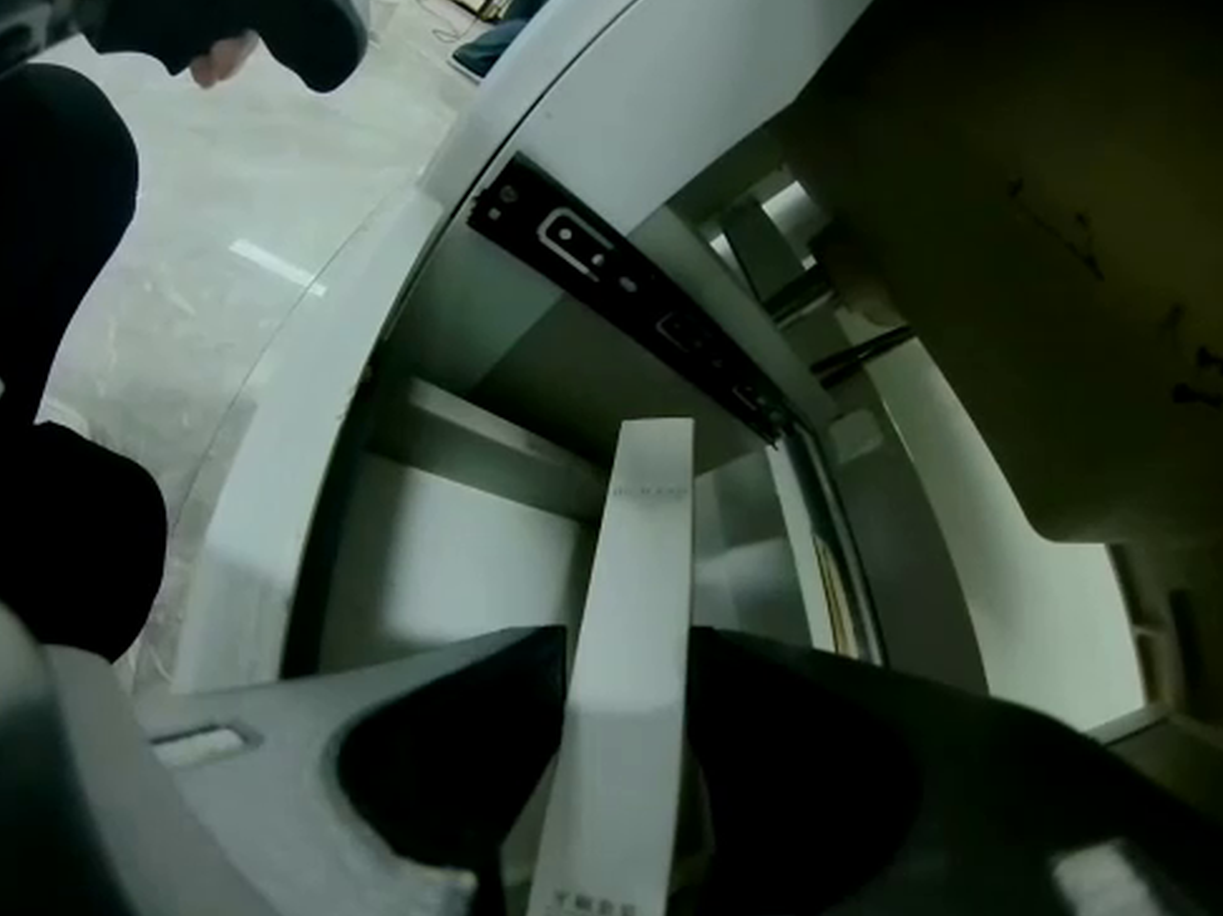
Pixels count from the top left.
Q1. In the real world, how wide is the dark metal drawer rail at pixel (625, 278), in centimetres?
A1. 2.9 centimetres.

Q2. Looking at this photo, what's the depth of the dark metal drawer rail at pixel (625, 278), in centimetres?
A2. 13.8 centimetres.

